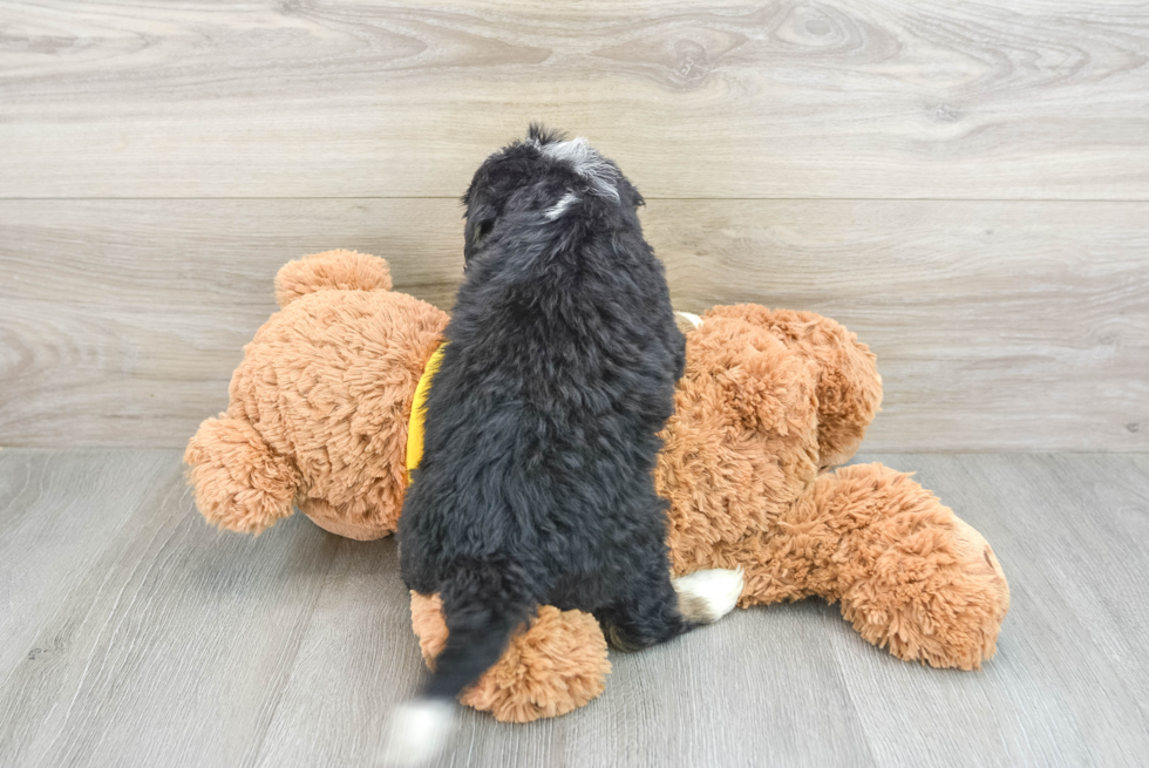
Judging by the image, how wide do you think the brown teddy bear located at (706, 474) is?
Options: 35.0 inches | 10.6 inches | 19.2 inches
10.6 inches

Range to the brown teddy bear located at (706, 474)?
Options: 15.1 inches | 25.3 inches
25.3 inches

